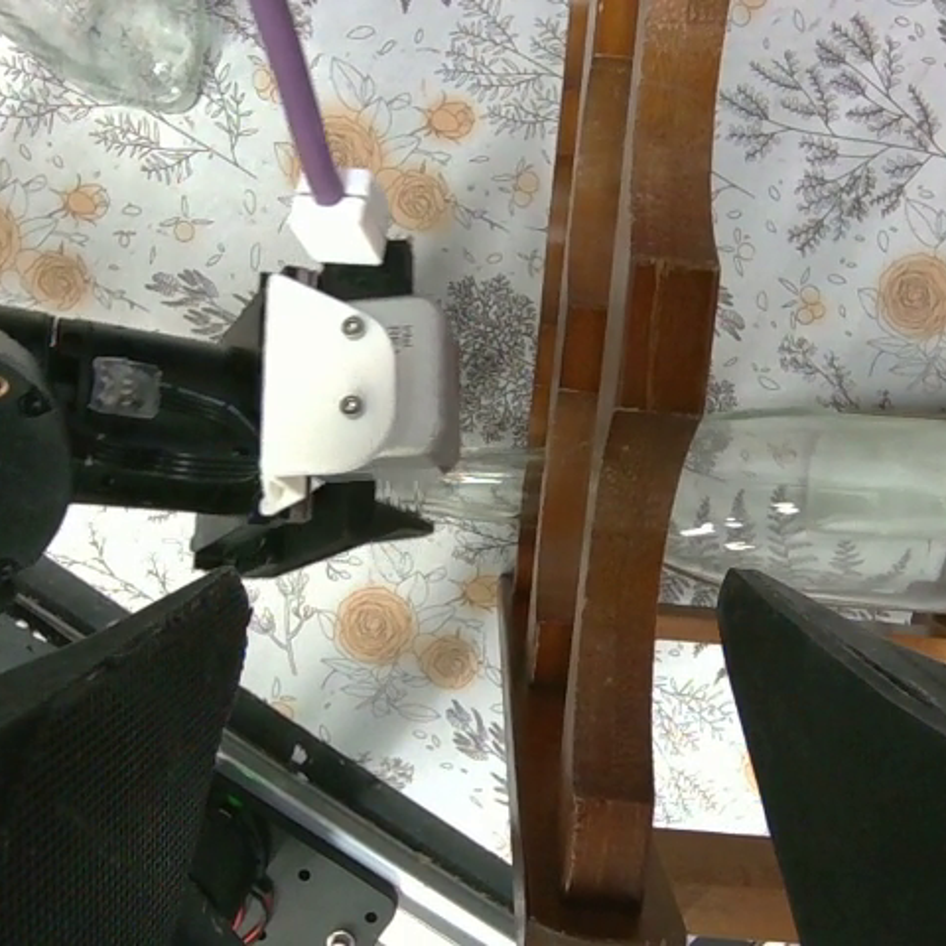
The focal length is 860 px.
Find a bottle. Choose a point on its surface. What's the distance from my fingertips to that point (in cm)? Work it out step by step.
Where the fingertips would meet: at (486, 588), depth ≈ 14.9 cm
Bottle: at (909, 513), depth ≈ 34.9 cm
Forward = object depth − fingertip depth = 34.9 − 14.9 = 20.0 cm
Right of the fingertips ≈ 17.3 cm
Down from the fingertips ≈ -0.6 cm
Distance = √(forward² + right² + down²) = √(20.0² + 17.3² + (-0.6)²) = 26.5 cm
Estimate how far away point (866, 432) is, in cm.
35.5
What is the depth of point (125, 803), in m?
0.099
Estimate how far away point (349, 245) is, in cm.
20.3
